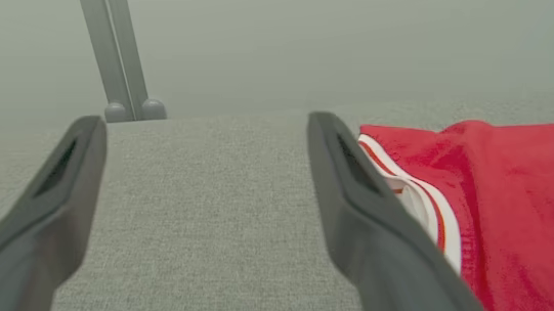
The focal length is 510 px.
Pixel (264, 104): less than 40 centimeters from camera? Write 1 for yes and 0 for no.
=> 0
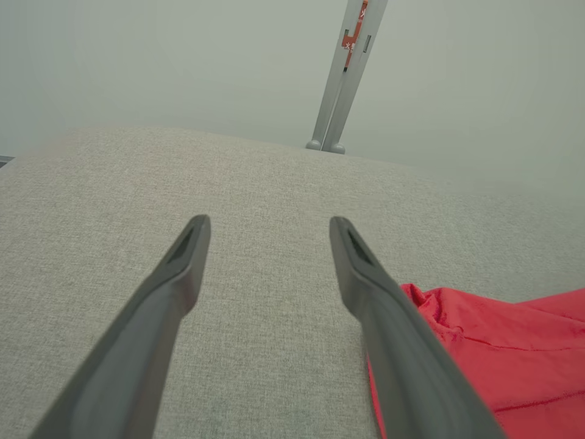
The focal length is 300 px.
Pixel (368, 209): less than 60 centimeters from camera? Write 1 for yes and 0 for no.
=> 1
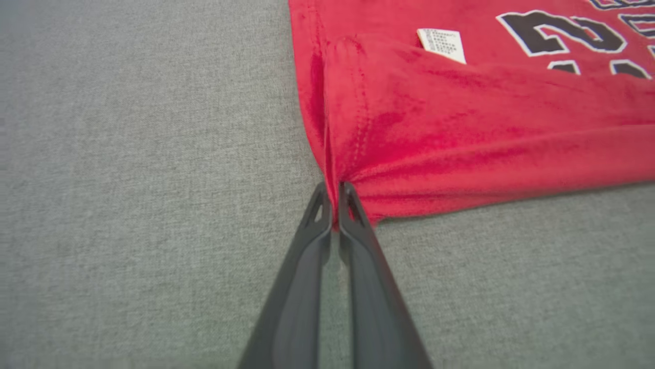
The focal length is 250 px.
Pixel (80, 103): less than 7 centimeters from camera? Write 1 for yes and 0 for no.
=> 0
